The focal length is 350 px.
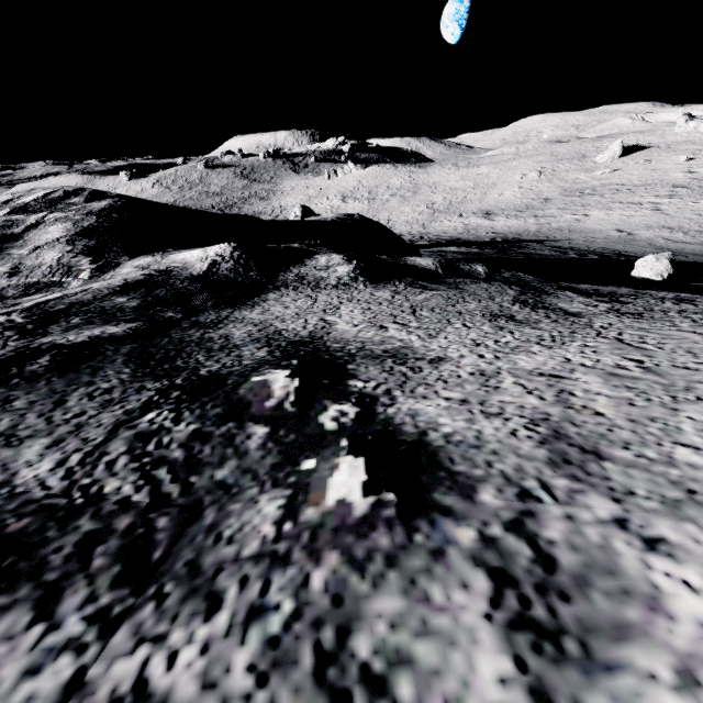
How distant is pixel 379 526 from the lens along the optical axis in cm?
70

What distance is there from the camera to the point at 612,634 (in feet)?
1.75

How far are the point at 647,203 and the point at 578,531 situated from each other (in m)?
40.0

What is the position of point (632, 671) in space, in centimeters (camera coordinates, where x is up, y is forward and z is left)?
(-45, 49, -39)

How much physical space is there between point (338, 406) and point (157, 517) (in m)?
0.58

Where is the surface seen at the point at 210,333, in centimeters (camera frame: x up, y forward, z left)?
(10, 196, 79)

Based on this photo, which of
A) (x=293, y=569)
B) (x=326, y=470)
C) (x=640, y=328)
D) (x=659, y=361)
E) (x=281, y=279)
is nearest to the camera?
(x=293, y=569)

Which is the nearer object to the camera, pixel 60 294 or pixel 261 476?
pixel 261 476

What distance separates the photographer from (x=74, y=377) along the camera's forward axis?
142 cm

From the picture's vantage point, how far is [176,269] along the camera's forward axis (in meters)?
3.11

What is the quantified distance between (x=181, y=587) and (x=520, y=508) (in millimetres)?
682

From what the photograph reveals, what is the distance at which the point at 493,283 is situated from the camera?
114 inches

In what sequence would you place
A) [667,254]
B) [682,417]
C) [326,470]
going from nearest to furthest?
[326,470] < [682,417] < [667,254]

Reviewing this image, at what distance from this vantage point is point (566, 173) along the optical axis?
47.2 m

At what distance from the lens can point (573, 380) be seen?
1.22 meters

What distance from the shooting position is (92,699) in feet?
1.69

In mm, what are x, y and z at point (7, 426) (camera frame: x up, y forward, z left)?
(-244, 1141, 1117)

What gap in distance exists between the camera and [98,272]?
3.34 m

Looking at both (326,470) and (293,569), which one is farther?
(326,470)

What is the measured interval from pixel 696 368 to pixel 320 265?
272 cm

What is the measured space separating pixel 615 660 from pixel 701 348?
1373mm

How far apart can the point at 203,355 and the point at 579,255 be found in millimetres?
17963
